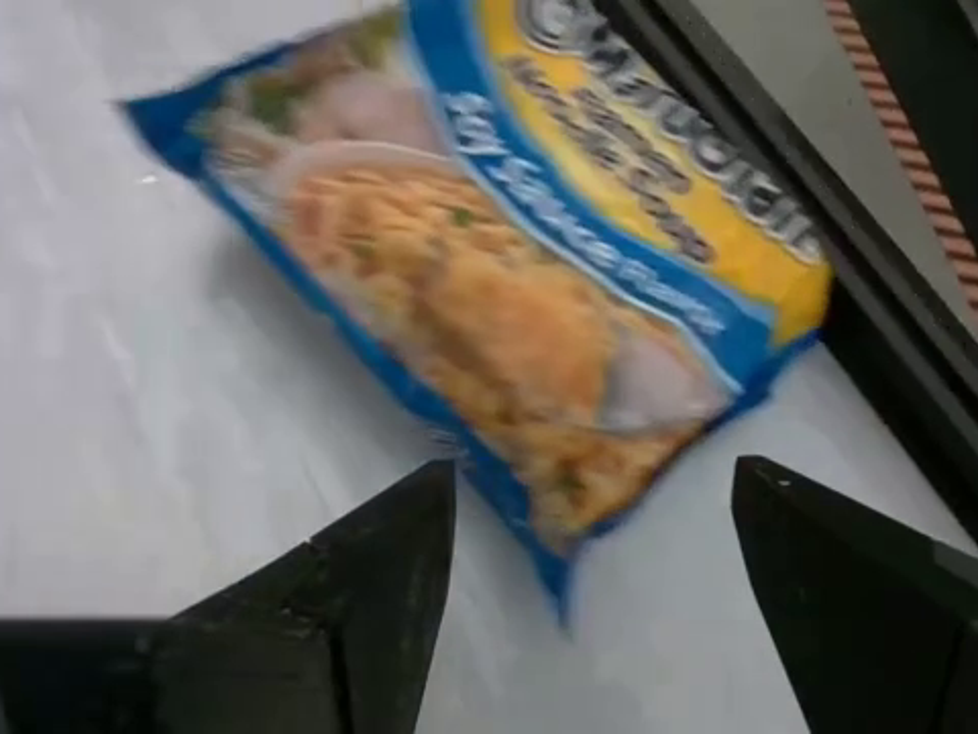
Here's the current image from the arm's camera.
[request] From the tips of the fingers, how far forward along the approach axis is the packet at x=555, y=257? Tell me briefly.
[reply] 4.0 cm in the pointing direction.
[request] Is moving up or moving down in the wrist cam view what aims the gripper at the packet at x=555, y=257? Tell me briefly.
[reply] Up from the camera's view.
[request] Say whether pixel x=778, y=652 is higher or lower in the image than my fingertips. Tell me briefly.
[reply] In the image, pixel x=778, y=652 appears lower than the fingertips.
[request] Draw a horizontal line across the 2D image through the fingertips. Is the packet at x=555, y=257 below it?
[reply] No.
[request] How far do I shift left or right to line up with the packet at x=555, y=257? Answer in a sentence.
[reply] It's 0.5 cm left.
